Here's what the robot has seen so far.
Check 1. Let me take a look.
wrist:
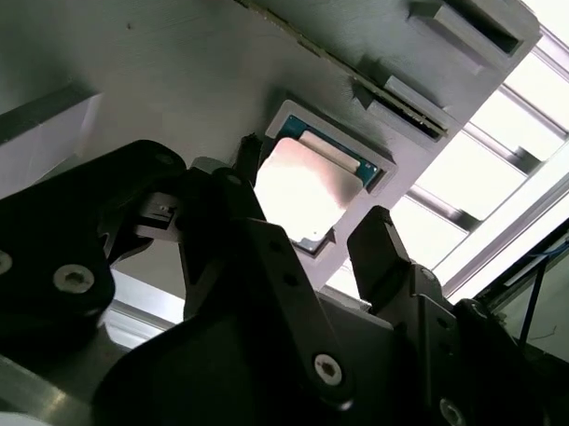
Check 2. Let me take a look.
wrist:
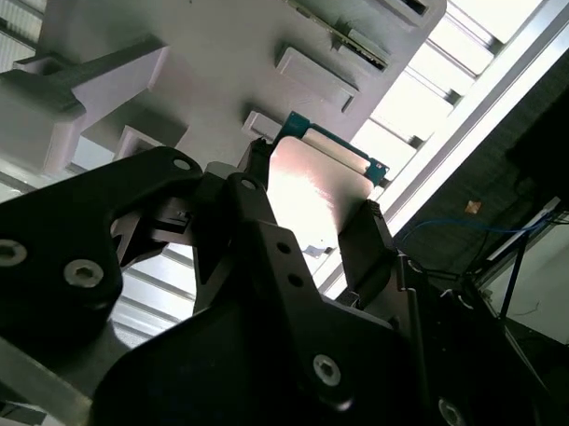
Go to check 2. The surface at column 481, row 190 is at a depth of 1.212 metres.
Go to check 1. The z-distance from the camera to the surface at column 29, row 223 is 0.069 metres.
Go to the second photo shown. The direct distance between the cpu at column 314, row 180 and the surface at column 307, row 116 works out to 0.128 metres.
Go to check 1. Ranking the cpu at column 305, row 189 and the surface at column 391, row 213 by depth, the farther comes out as the surface at column 391, row 213.
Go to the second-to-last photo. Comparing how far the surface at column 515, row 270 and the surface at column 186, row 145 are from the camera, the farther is the surface at column 515, row 270.
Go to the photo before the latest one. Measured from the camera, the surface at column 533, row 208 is 0.191 metres away.
